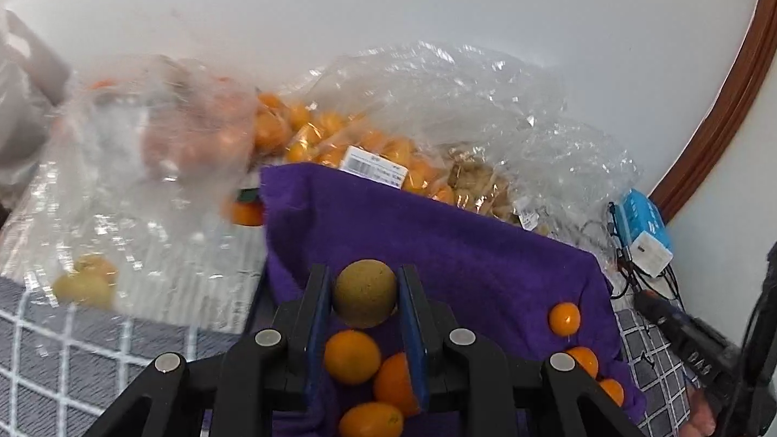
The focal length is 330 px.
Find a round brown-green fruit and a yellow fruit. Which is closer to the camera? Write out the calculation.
Round brown-green fruit: at (364, 293), depth ≈ 10.7 cm
Yellow fruit: at (84, 285), depth ≈ 15.8 cm
Depths: 10.7 < 15.8
Closer to the camera: round brown-green fruit
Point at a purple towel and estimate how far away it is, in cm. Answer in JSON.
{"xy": [456, 252], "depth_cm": 28.9}
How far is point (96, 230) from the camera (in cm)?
17.4
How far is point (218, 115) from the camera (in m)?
0.253
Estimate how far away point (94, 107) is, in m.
0.184
